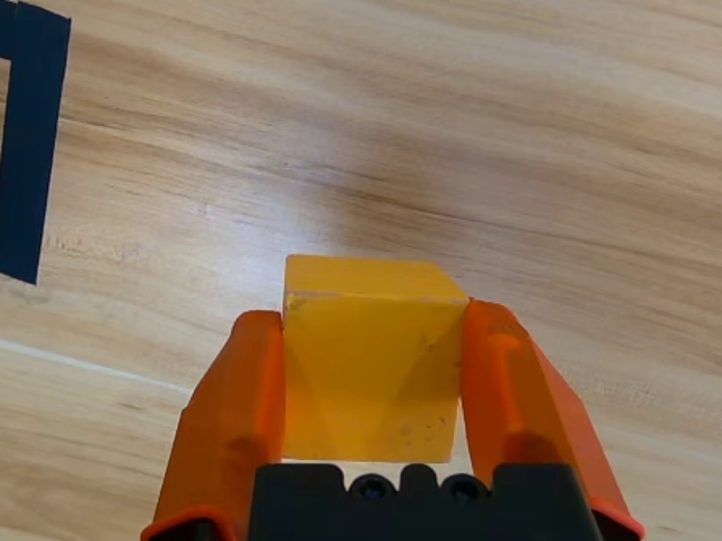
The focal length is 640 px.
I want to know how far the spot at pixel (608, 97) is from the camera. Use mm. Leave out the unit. 228
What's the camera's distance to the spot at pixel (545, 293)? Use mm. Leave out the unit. 247
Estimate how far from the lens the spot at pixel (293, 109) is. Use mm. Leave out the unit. 231
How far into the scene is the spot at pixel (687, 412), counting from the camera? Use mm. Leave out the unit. 258
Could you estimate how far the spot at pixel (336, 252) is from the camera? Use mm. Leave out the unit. 244
